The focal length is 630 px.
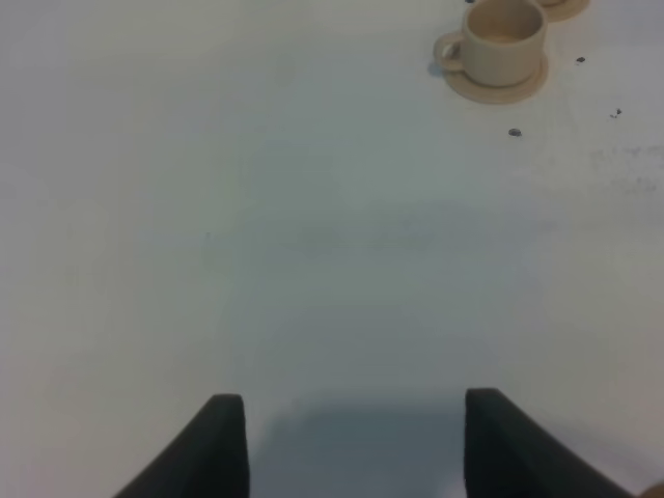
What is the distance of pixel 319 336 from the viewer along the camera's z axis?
33.0cm

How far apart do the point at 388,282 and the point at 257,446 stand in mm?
109

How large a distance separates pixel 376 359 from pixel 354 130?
6.51 inches

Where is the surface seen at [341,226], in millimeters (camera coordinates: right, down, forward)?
(6, -11, 370)

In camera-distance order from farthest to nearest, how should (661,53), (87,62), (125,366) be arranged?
(87,62), (661,53), (125,366)

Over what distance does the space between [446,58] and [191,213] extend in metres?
0.195

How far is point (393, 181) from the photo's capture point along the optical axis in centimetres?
38.6

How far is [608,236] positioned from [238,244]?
207mm

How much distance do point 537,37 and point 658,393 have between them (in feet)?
0.717

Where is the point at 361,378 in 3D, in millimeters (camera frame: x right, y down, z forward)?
(15, 66, 313)

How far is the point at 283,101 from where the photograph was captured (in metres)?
0.441

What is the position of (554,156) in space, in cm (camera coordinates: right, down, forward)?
(13.5, -5.4, 38.2)

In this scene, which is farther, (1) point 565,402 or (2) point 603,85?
(2) point 603,85

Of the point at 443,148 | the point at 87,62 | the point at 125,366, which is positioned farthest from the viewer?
the point at 87,62

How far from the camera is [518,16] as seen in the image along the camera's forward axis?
41.4 centimetres

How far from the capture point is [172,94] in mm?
458

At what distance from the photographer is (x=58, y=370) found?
337 millimetres

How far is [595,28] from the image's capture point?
0.446 metres

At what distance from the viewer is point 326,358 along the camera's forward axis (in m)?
0.322

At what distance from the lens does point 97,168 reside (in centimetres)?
42.3

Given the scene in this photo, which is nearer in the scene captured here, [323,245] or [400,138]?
[323,245]

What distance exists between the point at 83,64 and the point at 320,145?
0.213 metres

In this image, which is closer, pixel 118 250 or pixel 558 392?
pixel 558 392
